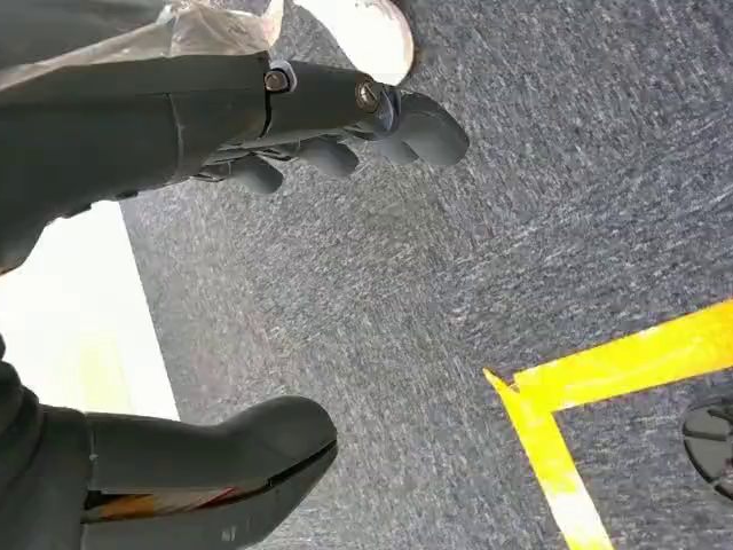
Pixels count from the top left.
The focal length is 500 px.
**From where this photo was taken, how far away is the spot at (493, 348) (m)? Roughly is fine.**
0.73 meters.

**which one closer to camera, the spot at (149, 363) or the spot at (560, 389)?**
The spot at (560, 389).

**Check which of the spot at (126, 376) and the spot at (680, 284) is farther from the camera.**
The spot at (126, 376).

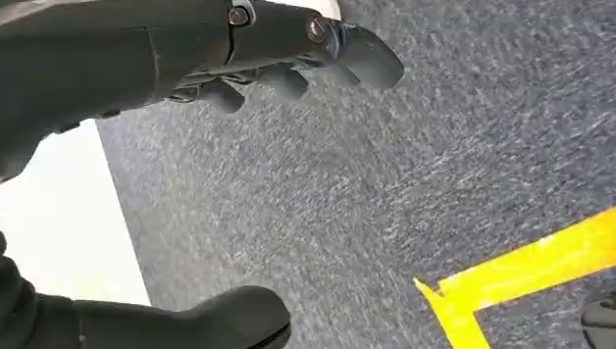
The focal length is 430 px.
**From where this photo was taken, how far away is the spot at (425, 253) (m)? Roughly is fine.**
0.72 meters.

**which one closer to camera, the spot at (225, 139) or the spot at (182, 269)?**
The spot at (225, 139).

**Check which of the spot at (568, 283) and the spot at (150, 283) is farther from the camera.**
The spot at (150, 283).

